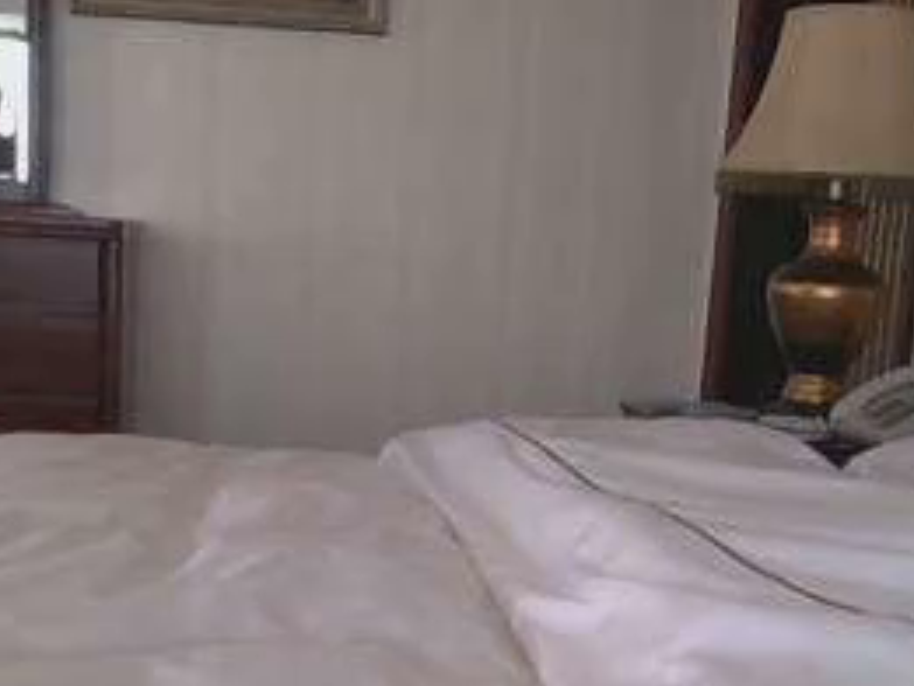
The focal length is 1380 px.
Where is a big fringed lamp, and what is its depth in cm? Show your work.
Position in the image: (842, 127)
Opposite edges: (796, 8), (872, 314)
Size in the image = sqrt((872 - 796)^2 + (314 - 8)^2) = 315 px
Actual size: about 55.5 cm
Depth = focal length * actual size / size in the image = 1380 * 55.5 / 315 = 243.1 cm
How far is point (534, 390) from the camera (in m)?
3.753
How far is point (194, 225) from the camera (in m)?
3.565
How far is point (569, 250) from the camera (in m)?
3.689
